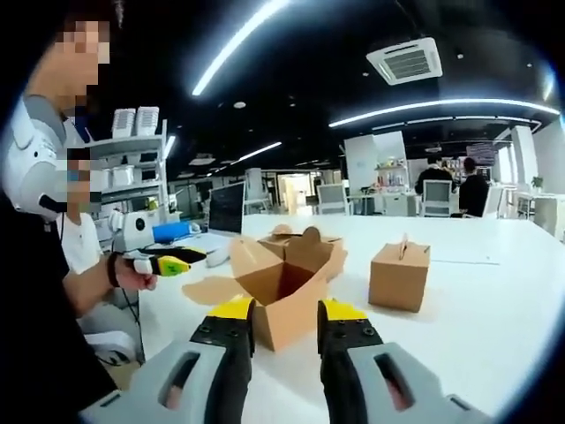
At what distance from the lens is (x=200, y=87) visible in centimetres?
196.6

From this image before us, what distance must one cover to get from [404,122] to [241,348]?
5443 mm

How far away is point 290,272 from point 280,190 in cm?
515.3

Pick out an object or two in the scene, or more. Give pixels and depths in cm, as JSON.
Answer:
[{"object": "closed box", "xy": [400, 276], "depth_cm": 23.2}, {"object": "open brown paper box", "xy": [282, 283], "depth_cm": 31.6}]

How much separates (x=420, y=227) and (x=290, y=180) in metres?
4.754

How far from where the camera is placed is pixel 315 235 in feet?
0.923

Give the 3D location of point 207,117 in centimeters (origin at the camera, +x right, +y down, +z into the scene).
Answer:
(-162.4, -196.0, 318.5)

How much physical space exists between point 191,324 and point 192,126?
167.57 inches

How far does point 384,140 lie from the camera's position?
364.7 cm

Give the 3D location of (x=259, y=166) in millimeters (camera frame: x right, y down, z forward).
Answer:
(-825, -1397, 5424)

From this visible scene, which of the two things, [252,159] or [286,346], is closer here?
[286,346]

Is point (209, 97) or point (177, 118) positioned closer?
point (209, 97)

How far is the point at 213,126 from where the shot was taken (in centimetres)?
366.7

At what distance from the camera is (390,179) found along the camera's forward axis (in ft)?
11.513

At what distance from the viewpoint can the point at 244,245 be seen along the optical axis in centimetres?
33.6

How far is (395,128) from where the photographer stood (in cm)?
402.9

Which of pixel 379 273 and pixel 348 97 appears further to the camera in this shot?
pixel 348 97

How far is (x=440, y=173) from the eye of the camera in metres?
1.872
